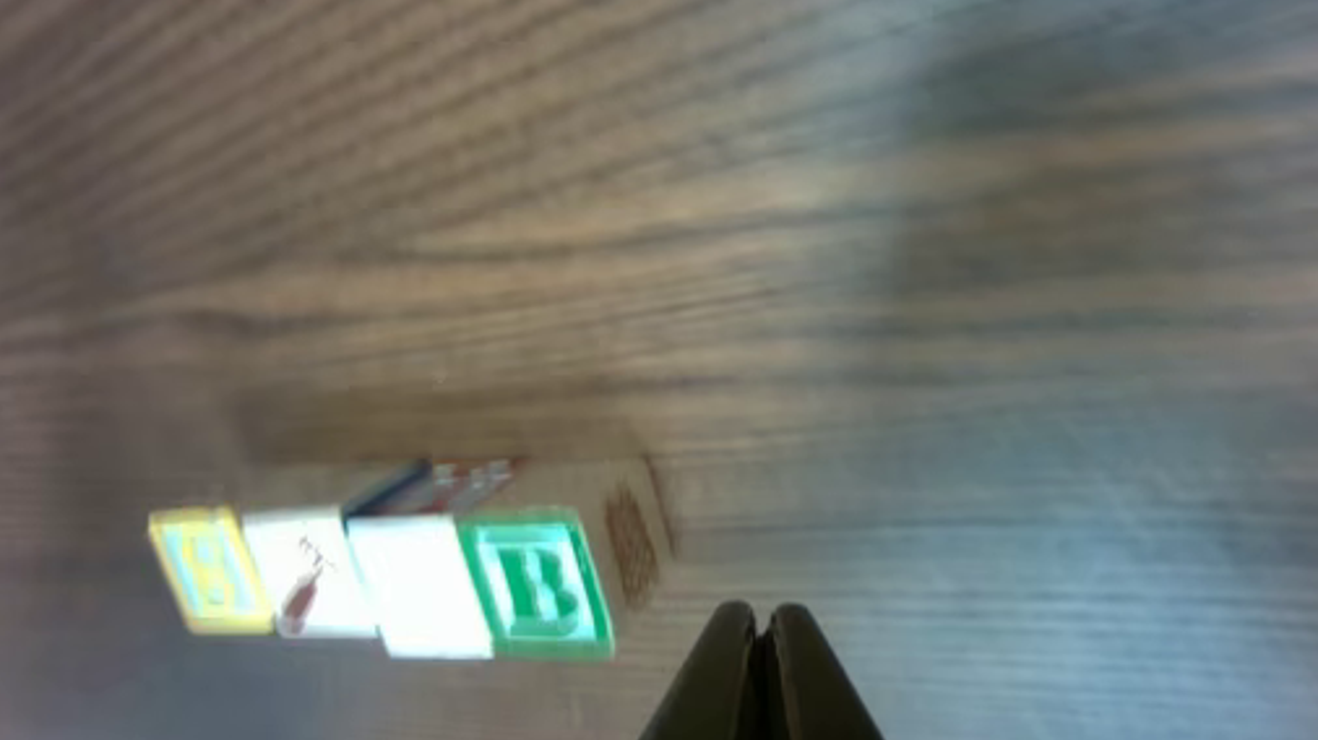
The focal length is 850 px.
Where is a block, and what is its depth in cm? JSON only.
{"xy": [196, 538], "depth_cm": 19.5}
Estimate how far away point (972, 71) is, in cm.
14.3
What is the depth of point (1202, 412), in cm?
14.7
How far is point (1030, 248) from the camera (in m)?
0.15
